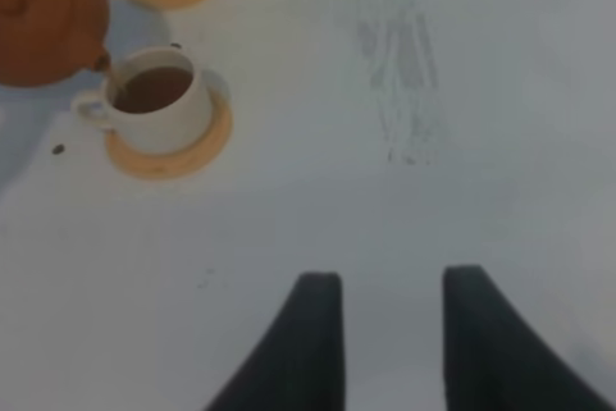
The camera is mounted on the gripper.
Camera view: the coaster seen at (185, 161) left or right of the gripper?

Left

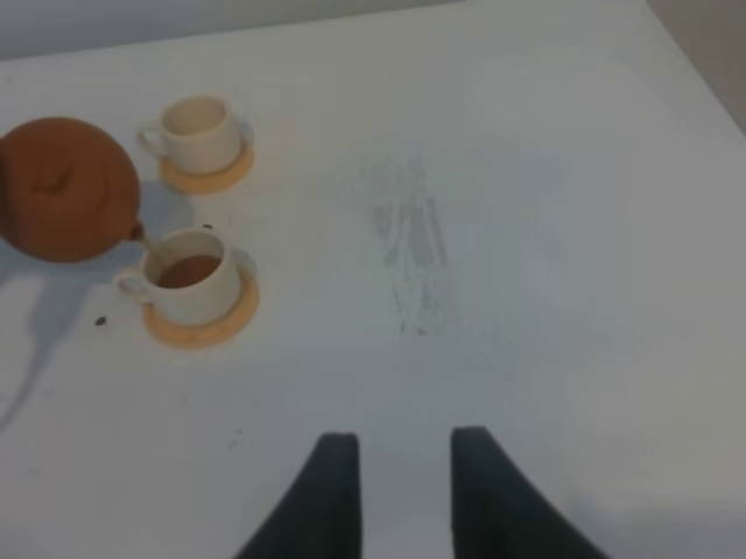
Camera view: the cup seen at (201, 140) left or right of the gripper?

Left

